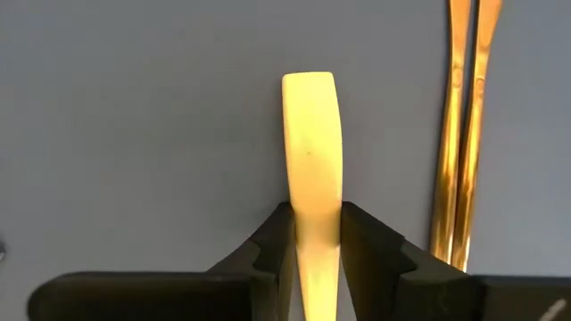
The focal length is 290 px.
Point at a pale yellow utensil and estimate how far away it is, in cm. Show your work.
Pixel: (312, 123)
Edges: (289, 198), (341, 195)
Span in the image = √((341 - 289)² + (198 - 195)²) = 52 px
True span ≈ 1.8 cm
Depth = focal length × true span / span in the image = 290 × 1.8 / 52 = 10.0 cm
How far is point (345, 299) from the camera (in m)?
0.12
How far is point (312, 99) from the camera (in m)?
0.10
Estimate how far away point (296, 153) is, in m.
0.10
